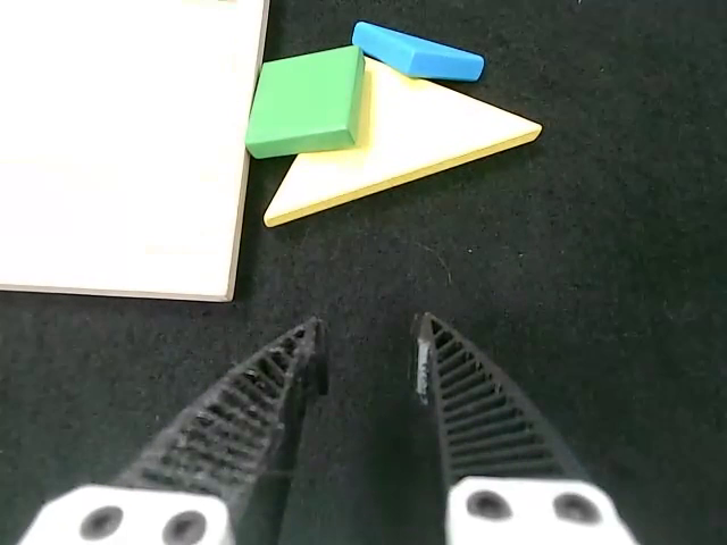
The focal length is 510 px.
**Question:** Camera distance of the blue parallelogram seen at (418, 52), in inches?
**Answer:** 6.8

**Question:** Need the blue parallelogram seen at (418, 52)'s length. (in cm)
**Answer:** 4.8

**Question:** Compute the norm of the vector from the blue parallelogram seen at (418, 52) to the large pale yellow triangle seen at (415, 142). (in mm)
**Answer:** 30

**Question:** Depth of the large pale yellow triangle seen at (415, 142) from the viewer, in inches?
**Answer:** 6.9

